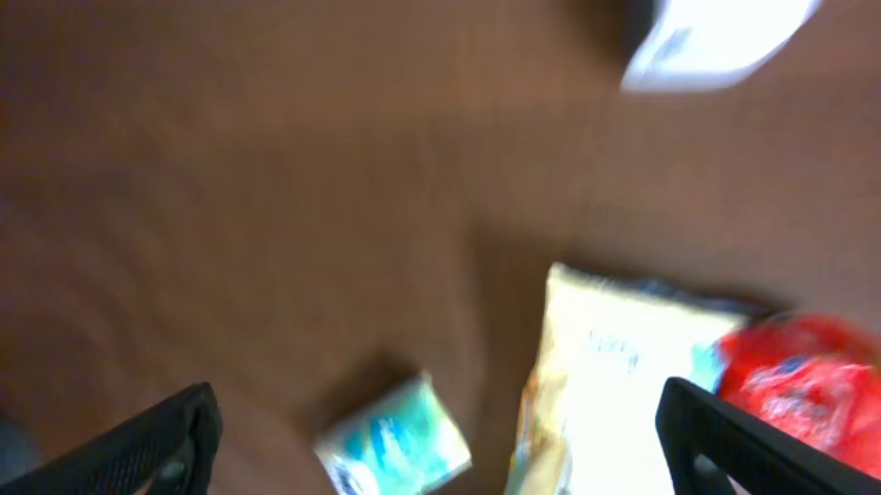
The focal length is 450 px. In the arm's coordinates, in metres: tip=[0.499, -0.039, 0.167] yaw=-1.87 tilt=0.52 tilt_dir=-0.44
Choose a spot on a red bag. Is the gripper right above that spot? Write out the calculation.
Red bag: pixel (803, 378)
Spot straight below the gripper: (417, 320)
Error right in the picture: about 0.208 m
Error up in the picture: about -0.028 m
Picture right, in the arm's axes = (cos(yaw), sin(yaw)) = (cos(-1.87), sin(-1.87)) = (-0.295, -0.956)
Picture up, in the arm's axes = (-sin(yaw), cos(yaw)) = (0.956, -0.295)
Move = error right * picture right + error up * picture up = 0.208 * (-0.295, -0.956) + (-0.028) * (0.956, -0.295) = (-0.088, -0.191) m
New position = tip + move = (0.499, -0.039) + (-0.088, -0.191) = (0.411, -0.230) m
Distance to move = sqrt((-0.088)^2 + (-0.191)^2) = 0.210 m
Lined up (within 0.02 m)? 0.210 >= 0.02, so no
